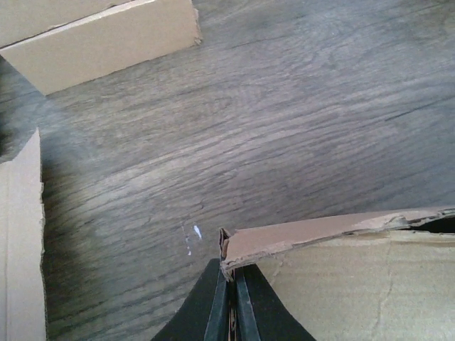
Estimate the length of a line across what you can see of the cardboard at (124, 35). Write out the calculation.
Actual span ≈ 18.2 cm
Opposite edges: (19, 71), (195, 12)
Span in pixels = sqrt((195 - 19)^2 + (71 - 12)^2) = 186 px
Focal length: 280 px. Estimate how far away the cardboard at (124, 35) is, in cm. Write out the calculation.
Distance from the camera = focal length * actual span / span in pixels = 280 * 18.2 / 186 = 27.4 cm
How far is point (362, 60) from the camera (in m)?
0.276
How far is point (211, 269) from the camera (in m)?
0.082
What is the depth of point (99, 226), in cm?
23.2
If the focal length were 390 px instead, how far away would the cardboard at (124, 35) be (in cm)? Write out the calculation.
Distance from the camera = focal length * actual span / span in pixels = 390 * 18.2 / 186 = 38.2 cm
